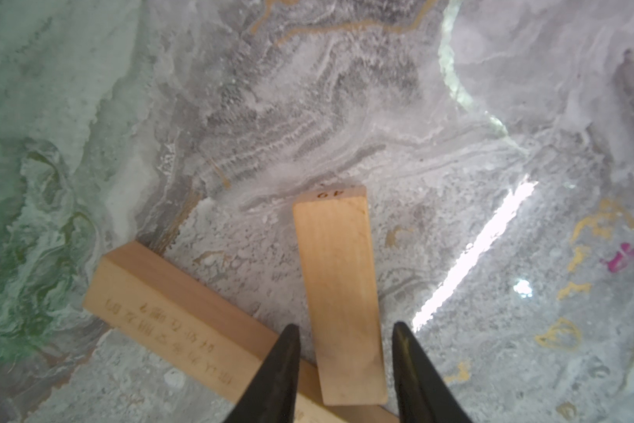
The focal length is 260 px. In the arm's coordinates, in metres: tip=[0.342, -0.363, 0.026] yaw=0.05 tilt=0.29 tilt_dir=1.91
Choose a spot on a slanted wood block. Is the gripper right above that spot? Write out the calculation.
Slanted wood block: pixel (336, 281)
Spot straight below the gripper: (346, 334)
Error right in the picture ≈ -0.004 m
Error up in the picture ≈ 0.021 m
Picture right, in the arm's axes = (cos(yaw), sin(yaw)) = (cos(0.05), sin(0.05)) = (0.999, 0.050)
Picture up, in the arm's axes = (-sin(yaw), cos(yaw)) = (-0.050, 0.999)
Move = error right * picture right + error up * picture up = -0.004 * (0.999, 0.050) + 0.021 * (-0.050, 0.999) = (-0.005, 0.021) m
New position = tip + move = (0.342, -0.363) + (-0.005, 0.021) = (0.337, -0.342) m
Length of the move = sqrt((-0.005)^2 + 0.021^2) = 0.022 m
Lined up (within 0.02 m)? 0.022 >= 0.02, so no
